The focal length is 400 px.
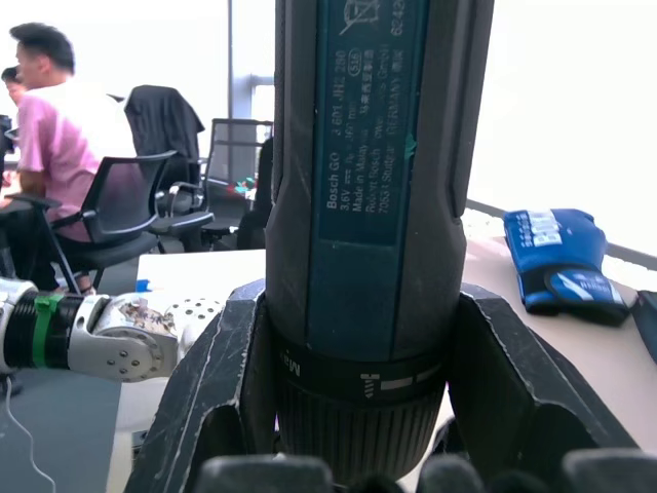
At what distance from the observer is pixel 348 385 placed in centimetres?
7.3

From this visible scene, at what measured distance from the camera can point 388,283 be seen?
66 mm

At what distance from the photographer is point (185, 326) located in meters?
0.317

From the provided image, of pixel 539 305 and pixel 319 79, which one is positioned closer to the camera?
pixel 319 79

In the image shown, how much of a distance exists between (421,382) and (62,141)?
5.221 feet

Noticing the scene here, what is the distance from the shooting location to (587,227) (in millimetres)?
659

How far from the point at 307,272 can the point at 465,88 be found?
38 millimetres

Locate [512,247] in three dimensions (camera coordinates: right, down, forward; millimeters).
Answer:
(304, 7, 679)

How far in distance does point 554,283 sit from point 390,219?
0.586 m

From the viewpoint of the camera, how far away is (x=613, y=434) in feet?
0.179

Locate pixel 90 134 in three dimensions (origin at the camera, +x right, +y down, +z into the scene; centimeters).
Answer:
(-82.5, -37.3, 137.0)

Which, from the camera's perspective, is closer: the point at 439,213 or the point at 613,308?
the point at 439,213

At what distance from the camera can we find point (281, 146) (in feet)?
0.220

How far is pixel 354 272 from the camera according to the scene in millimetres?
66

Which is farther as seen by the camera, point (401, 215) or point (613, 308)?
point (613, 308)

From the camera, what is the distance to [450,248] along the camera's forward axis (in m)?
0.067

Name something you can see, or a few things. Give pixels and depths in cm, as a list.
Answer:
- electric screwdriver (364, 185): 6.3 cm

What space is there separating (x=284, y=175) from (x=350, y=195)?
12 mm
